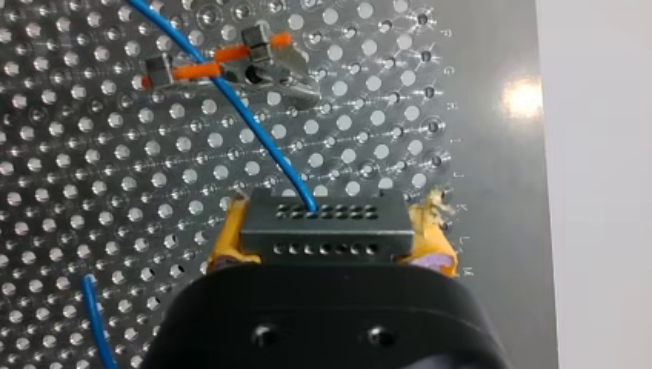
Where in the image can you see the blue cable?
(248, 116)

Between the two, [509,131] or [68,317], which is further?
[68,317]

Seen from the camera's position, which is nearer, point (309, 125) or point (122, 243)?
point (309, 125)

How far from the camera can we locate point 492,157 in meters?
0.268

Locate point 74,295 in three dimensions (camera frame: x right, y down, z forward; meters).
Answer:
(-0.167, 0.071, 0.309)

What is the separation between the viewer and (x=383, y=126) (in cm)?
27.1

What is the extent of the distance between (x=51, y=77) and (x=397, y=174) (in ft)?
0.725

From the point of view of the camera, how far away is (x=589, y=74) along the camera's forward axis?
262mm

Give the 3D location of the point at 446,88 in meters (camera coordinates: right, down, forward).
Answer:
(0.070, -0.058, 0.264)

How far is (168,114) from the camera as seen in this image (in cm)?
28.2

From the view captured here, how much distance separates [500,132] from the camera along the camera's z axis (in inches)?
10.45

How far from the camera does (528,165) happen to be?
26.7 centimetres

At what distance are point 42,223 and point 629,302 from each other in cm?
37.3

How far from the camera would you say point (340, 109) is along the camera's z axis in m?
0.272

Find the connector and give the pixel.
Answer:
[323, 219]

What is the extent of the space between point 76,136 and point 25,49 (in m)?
0.060

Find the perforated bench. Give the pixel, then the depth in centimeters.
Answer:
[91,192], 29.5 centimeters

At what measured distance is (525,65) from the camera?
0.846 feet

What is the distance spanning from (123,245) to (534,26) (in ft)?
0.916

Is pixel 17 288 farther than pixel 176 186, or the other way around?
pixel 17 288
